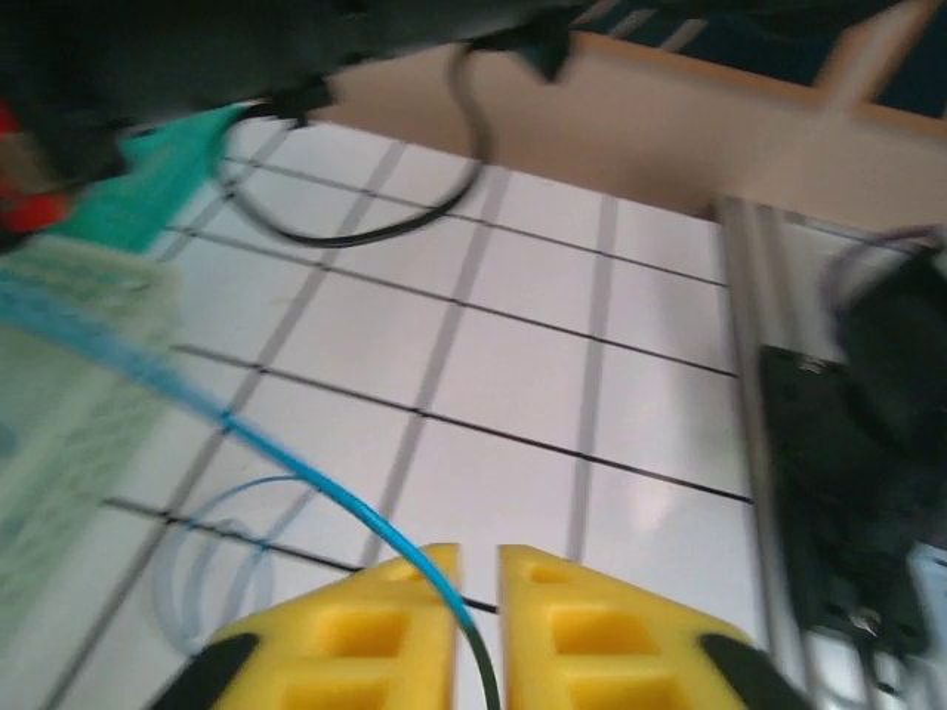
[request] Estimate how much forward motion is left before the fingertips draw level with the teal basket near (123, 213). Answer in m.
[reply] 0.260 meters.
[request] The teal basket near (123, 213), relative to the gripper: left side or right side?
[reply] Left.
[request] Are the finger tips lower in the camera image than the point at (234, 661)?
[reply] No.
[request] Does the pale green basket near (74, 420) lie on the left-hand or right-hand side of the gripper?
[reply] Left.
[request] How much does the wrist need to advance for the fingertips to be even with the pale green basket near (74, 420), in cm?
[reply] 11.7 centimeters.
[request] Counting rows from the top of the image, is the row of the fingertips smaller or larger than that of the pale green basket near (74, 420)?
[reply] Larger.
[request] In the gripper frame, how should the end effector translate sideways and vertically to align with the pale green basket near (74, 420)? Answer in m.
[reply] 0.152 meters left, then 0.047 meters down.
